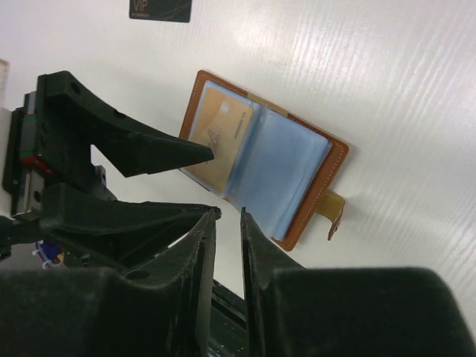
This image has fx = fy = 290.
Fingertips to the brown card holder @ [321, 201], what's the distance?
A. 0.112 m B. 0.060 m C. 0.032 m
A.
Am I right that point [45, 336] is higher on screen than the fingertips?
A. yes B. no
B.
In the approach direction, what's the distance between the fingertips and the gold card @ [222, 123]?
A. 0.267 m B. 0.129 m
B.
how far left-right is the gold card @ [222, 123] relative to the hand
left 0.009 m
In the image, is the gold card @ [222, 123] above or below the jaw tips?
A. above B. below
A.
